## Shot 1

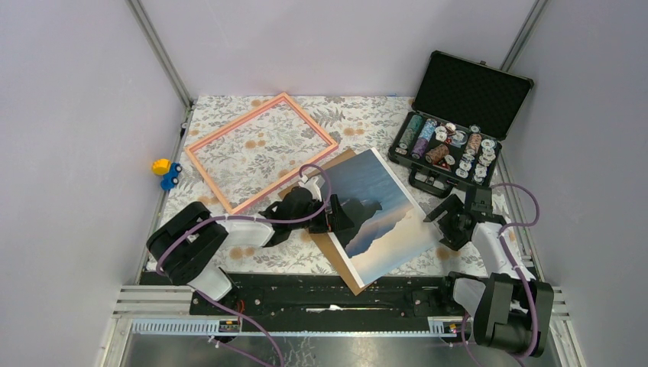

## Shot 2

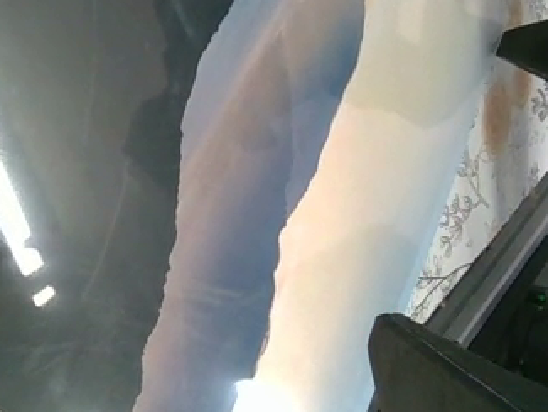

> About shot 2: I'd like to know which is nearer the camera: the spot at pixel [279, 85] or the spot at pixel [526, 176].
Going with the spot at pixel [279, 85].
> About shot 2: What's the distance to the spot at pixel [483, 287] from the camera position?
I'd estimate 412 millimeters.
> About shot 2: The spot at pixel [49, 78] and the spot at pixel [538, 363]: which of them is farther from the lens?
I'd go with the spot at pixel [538, 363].
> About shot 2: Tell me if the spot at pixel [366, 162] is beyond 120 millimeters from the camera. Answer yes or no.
yes
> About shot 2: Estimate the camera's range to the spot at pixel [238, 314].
Maybe 229 millimeters.
